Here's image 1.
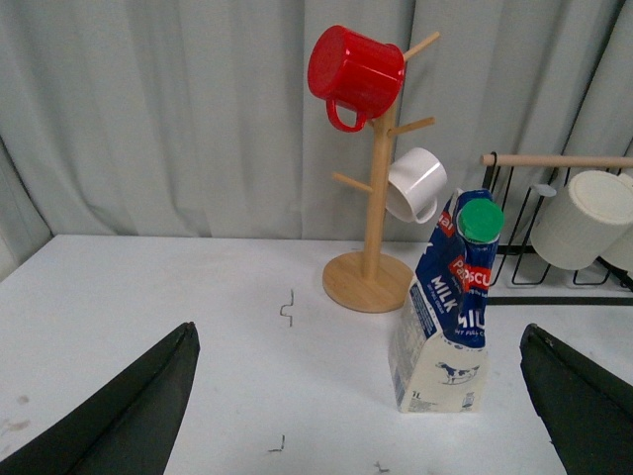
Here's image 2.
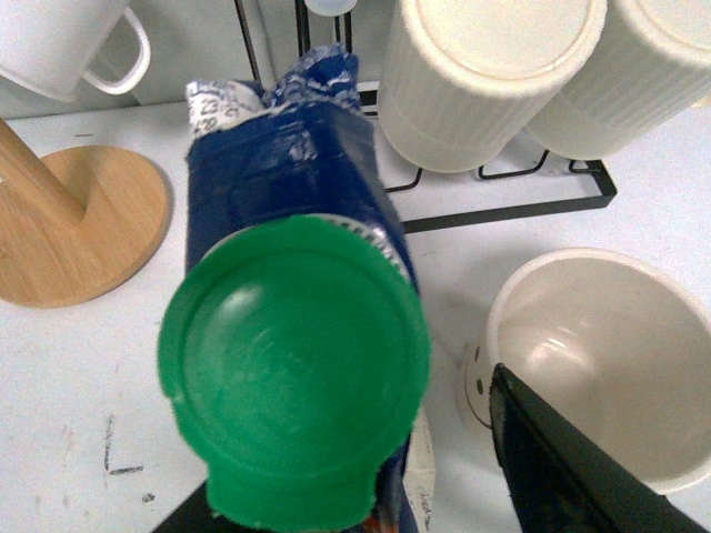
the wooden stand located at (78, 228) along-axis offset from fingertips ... 18.3 cm.
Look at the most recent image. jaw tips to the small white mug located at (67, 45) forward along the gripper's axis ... 14.9 cm.
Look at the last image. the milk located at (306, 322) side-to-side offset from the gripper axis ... 1.5 cm to the left.
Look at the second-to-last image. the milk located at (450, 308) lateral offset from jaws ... 9.9 cm to the right.
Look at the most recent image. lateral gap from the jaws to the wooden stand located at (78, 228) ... 18.7 cm to the left.
